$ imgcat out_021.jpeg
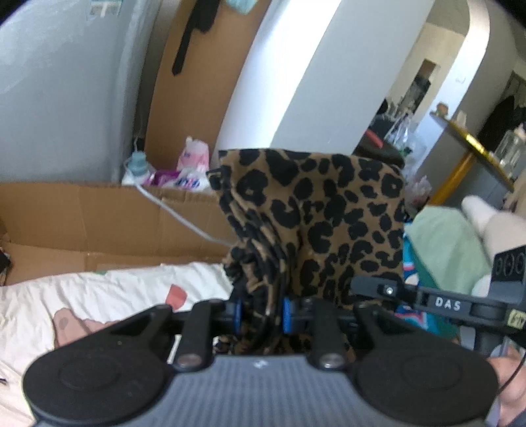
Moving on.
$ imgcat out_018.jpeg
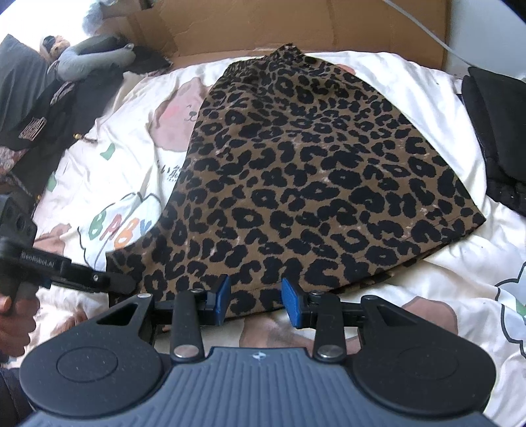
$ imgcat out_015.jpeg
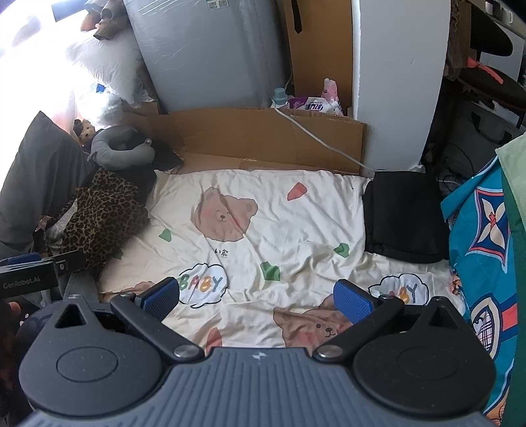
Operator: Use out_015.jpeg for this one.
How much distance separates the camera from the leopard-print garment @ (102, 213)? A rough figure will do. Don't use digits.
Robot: Sixty-five centimetres.
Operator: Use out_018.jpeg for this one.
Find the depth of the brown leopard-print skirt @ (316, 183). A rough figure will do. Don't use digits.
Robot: Twenty-two centimetres.
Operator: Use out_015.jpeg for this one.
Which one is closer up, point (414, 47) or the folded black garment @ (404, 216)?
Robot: Point (414, 47).
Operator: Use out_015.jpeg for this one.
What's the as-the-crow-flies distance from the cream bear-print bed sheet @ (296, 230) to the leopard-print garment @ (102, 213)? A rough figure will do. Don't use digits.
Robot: Sixty centimetres.
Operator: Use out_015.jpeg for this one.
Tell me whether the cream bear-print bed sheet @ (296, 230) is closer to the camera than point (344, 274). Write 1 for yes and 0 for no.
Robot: 0
